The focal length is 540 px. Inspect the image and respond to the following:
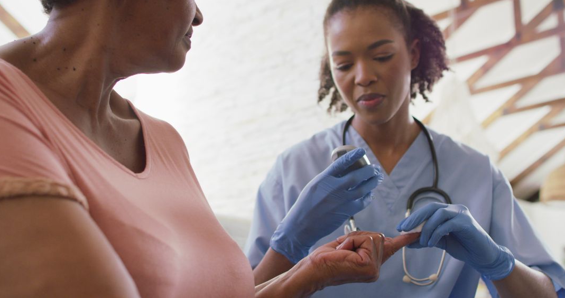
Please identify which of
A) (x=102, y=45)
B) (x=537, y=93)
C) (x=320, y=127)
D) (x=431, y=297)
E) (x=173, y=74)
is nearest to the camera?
(x=102, y=45)

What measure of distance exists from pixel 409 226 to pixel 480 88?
489 centimetres

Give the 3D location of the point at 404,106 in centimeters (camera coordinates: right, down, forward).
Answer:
(28, -10, 127)

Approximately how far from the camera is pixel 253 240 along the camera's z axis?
1.19m

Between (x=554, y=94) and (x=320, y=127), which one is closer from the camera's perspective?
(x=320, y=127)

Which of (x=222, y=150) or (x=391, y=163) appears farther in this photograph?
(x=222, y=150)

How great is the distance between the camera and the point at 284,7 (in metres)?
2.52

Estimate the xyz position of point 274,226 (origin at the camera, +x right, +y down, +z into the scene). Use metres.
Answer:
(-0.02, 0.17, 1.19)

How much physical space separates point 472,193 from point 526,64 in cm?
470

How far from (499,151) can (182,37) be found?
245 inches

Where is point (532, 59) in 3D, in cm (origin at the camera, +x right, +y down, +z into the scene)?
(242, -87, 525)

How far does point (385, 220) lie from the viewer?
1154 millimetres

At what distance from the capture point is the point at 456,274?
42.5 inches

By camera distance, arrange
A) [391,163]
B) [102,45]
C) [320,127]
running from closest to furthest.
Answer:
1. [102,45]
2. [391,163]
3. [320,127]

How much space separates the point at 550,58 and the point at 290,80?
376cm

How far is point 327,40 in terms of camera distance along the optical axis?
1.31 meters

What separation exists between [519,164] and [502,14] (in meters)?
2.90

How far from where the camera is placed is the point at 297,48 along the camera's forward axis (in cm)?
247

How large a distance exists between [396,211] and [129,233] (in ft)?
2.34

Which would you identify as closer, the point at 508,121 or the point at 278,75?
the point at 278,75

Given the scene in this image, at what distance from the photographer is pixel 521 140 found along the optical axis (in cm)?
629

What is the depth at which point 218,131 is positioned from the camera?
271 centimetres

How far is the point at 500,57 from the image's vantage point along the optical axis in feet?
16.3
